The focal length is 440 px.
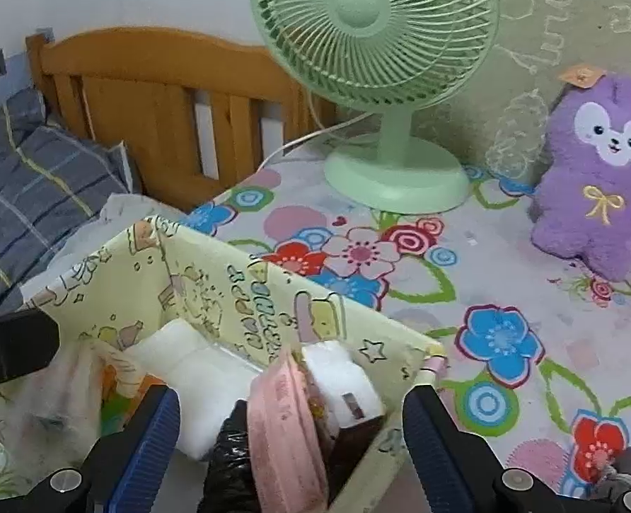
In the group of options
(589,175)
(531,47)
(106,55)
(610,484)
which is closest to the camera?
(610,484)

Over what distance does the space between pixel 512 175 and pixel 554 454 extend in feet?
1.275

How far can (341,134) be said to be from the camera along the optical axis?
2.008 feet

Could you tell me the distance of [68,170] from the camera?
802mm

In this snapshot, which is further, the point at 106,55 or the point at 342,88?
the point at 106,55

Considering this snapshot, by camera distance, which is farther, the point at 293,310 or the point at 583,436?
the point at 583,436

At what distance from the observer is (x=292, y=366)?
0.676 feet

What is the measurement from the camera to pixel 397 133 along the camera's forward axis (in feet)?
1.518

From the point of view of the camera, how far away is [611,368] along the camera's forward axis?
292 mm

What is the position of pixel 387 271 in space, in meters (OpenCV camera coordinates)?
(0.062, 0.013, 0.375)

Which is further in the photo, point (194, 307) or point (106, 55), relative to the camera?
point (106, 55)

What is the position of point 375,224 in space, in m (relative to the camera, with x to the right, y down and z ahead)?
(0.059, -0.032, 0.430)

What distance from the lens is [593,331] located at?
0.323m

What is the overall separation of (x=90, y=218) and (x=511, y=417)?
2.571ft

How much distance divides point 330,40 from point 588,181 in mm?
275

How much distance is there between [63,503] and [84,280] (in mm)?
188

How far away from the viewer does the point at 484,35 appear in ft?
0.977

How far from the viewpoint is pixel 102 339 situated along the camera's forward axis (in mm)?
243

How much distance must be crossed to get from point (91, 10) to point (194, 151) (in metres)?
0.451

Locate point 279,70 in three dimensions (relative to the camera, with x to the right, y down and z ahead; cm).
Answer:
(-5.0, -27.3, 59.7)

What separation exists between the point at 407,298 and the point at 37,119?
1.087 metres

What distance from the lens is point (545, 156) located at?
487 millimetres

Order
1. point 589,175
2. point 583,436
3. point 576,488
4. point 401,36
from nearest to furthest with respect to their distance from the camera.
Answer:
point 576,488 → point 583,436 → point 401,36 → point 589,175
